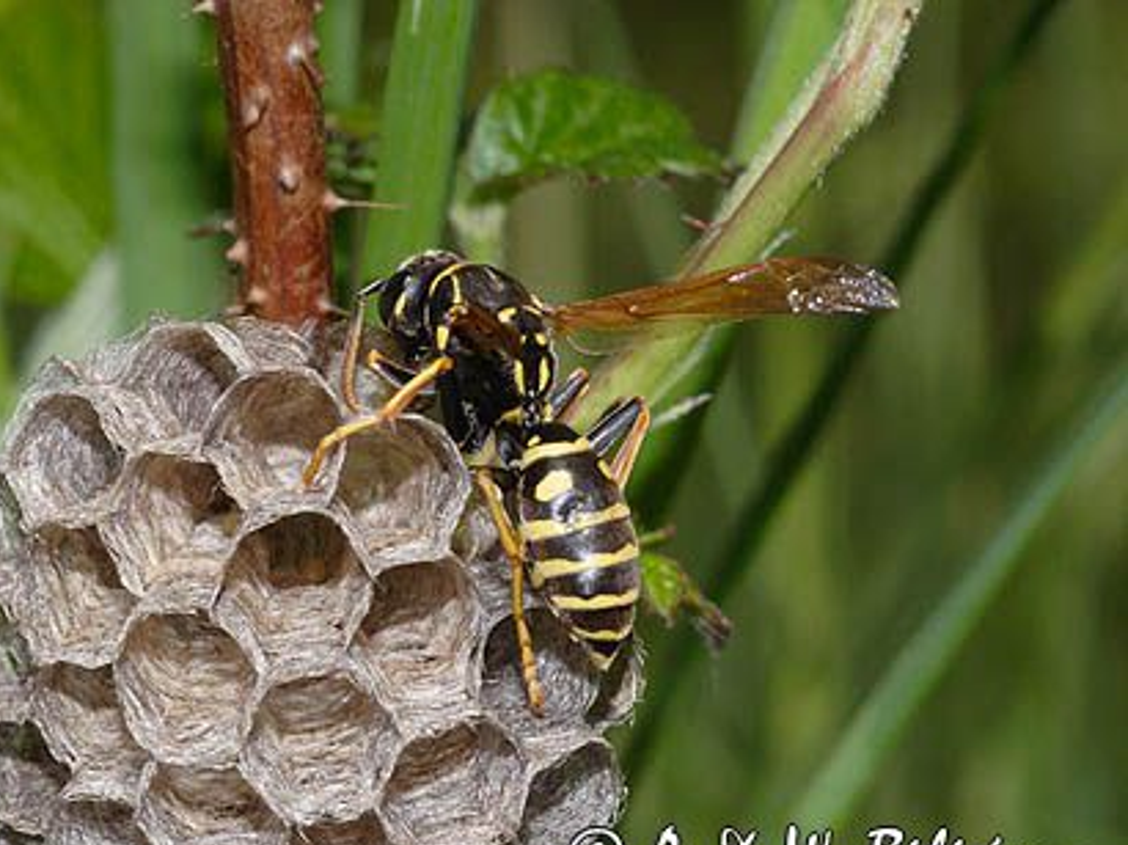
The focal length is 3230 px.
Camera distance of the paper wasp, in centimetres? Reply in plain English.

That's 11.7 cm.

